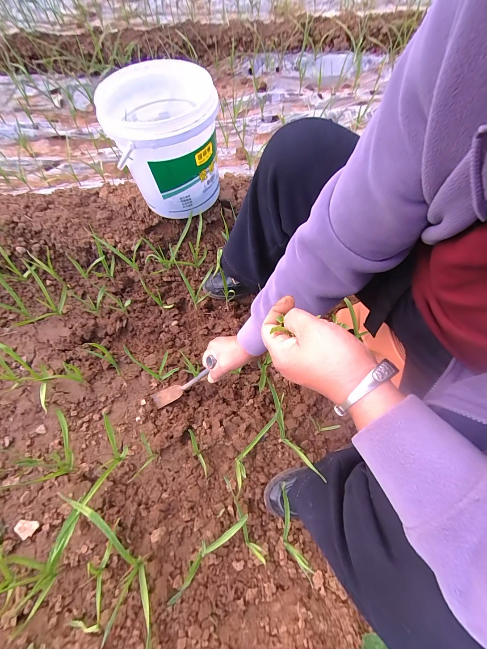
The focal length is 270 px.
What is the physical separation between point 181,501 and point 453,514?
0.594 meters

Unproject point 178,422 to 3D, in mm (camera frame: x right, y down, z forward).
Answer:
(-162, 243, 659)

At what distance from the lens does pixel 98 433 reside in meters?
0.655

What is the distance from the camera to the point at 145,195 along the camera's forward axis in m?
0.735

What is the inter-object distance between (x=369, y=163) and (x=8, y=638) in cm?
94.2

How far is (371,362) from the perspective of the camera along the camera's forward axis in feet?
0.685

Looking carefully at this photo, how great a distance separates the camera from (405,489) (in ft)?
0.574

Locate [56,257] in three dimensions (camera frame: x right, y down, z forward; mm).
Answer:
(-571, -206, 814)

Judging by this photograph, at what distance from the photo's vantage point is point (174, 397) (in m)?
0.646

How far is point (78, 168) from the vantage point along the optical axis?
112.6 cm

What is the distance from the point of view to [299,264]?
0.360 metres

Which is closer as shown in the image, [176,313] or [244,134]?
[176,313]

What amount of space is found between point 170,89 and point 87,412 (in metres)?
0.852

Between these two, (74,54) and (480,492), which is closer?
(480,492)

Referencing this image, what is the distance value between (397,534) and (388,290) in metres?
0.307

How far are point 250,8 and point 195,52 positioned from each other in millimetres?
785

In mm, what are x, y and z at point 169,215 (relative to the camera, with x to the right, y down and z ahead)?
(-213, -313, 766)

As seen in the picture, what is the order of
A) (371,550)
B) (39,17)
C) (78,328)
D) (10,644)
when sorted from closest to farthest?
(371,550) → (10,644) → (78,328) → (39,17)

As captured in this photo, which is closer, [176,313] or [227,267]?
[227,267]

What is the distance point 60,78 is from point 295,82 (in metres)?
1.174

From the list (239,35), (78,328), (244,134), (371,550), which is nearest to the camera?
(371,550)

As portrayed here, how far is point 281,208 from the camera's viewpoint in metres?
0.405

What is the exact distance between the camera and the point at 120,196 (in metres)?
0.854
